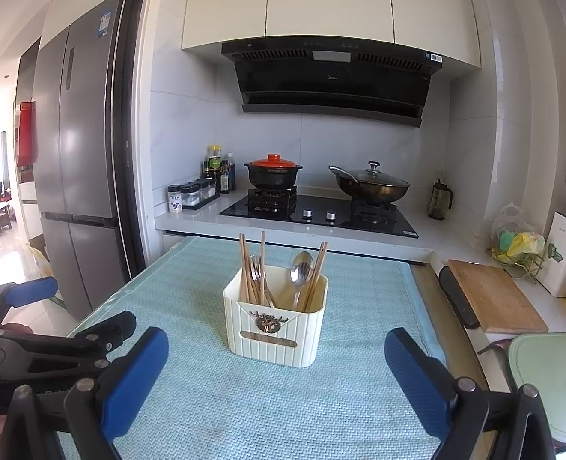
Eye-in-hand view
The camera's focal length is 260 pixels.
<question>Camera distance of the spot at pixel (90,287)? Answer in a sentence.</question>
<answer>I'd say 112.5 cm.</answer>
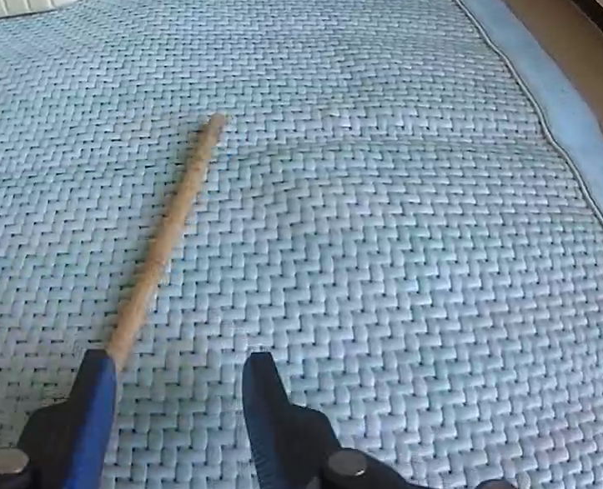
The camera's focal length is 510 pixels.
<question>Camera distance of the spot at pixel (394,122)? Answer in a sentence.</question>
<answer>I'd say 21.0 cm.</answer>
